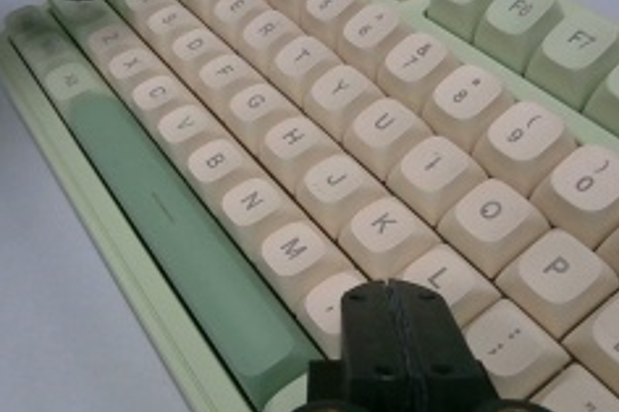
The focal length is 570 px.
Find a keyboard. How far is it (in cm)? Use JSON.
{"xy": [313, 135], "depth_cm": 14.7}
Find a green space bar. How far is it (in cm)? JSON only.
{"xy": [258, 339], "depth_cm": 12.2}
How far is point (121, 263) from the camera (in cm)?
14.8
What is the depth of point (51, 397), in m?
0.157
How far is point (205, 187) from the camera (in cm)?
14.6
